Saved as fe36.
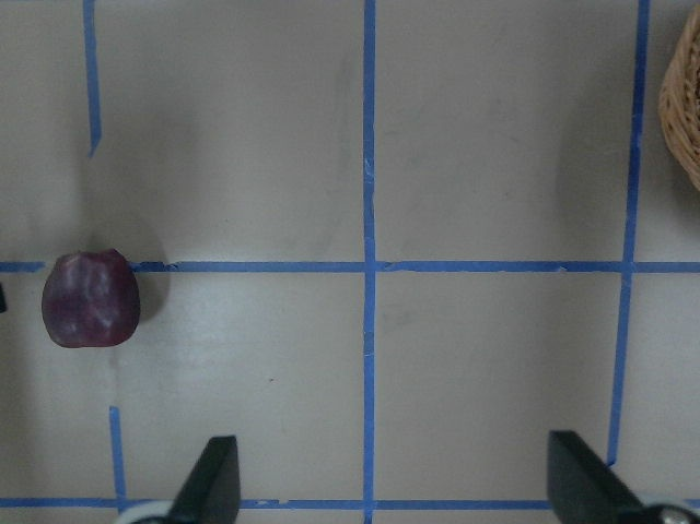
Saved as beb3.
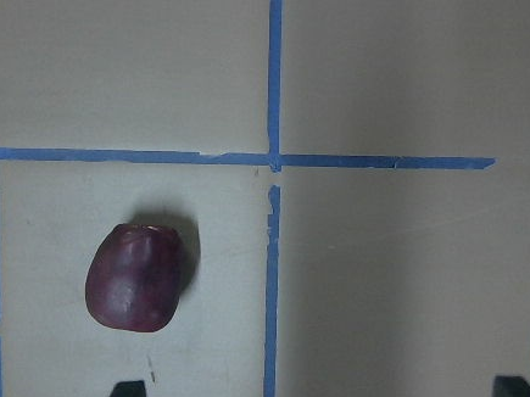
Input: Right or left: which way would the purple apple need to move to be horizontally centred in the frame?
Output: right
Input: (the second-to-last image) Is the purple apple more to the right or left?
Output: left
